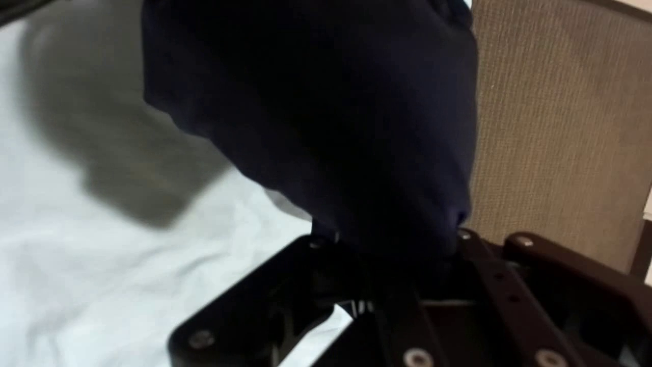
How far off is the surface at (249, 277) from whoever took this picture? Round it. 11 cm
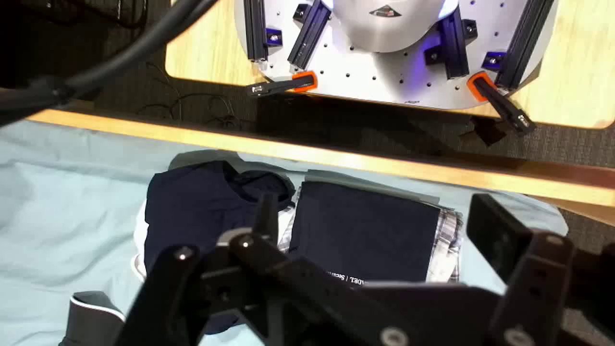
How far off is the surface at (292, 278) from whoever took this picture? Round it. 9 cm
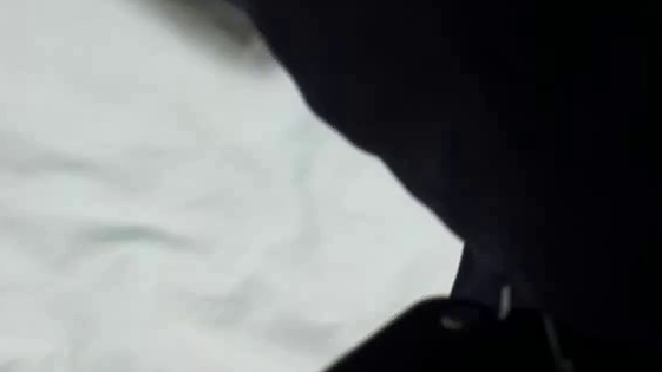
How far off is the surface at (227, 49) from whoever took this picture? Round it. 34 cm
